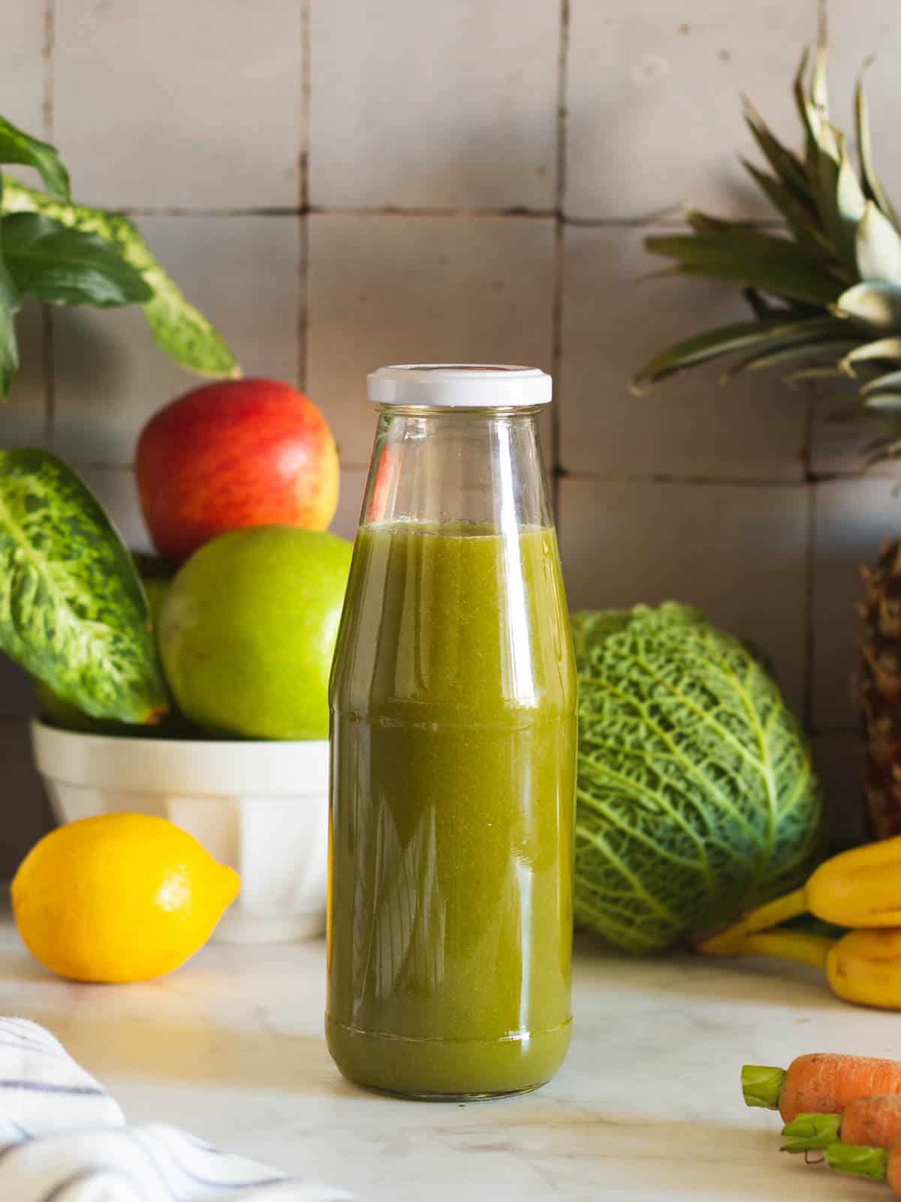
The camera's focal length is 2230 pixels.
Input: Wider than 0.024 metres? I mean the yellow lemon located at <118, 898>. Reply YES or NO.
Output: YES
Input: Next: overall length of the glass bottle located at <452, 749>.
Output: Maybe 0.203 metres.
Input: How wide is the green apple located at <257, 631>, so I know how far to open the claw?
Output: About 0.071 metres across.
